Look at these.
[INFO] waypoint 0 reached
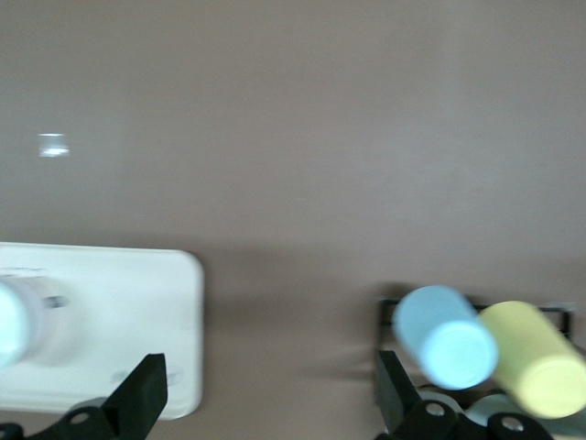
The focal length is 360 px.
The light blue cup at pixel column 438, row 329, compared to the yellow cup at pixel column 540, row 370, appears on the left side in the image.
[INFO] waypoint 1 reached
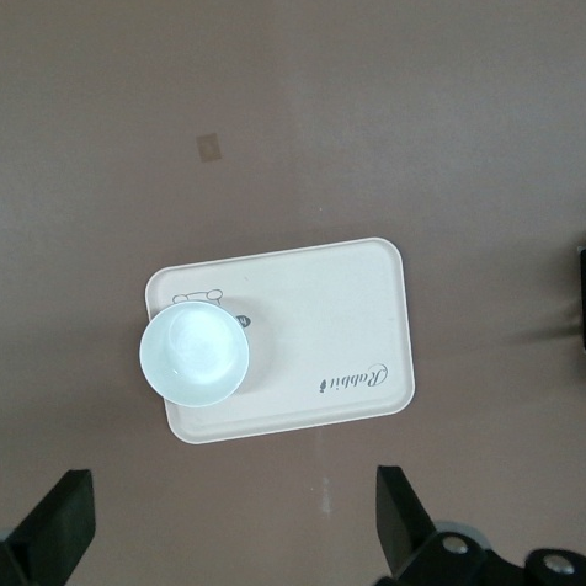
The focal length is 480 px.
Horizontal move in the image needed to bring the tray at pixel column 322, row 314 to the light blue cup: left.
